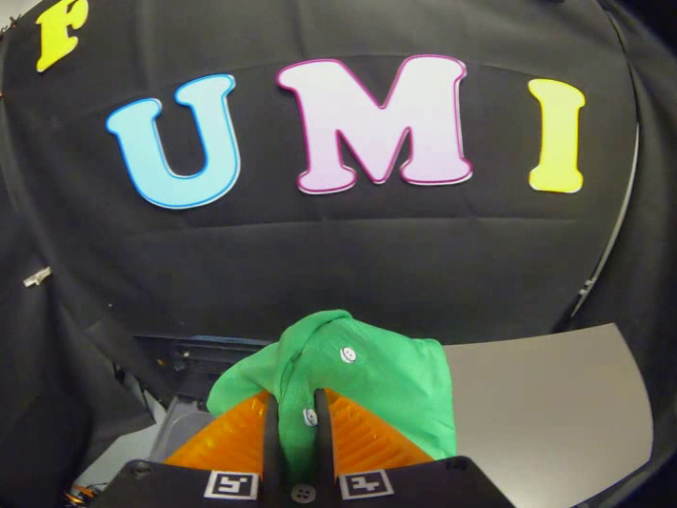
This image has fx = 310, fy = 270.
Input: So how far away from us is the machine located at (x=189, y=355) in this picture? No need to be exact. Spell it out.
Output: four hundred thirty-two millimetres
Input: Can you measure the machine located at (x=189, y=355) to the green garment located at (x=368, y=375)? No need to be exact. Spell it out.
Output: three hundred ninety-six millimetres
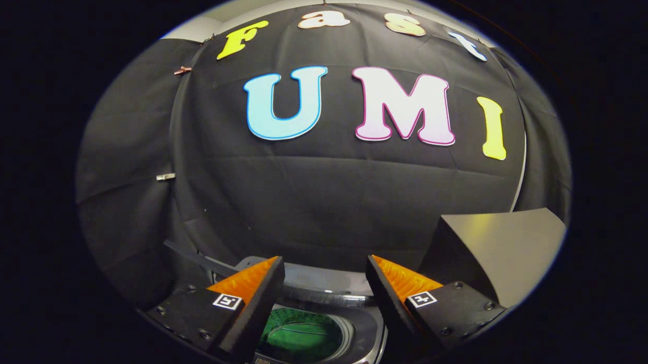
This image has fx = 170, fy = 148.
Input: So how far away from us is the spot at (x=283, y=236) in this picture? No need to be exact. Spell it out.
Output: six hundred fifty-five millimetres
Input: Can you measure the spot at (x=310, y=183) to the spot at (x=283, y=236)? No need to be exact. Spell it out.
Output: two hundred eighty millimetres
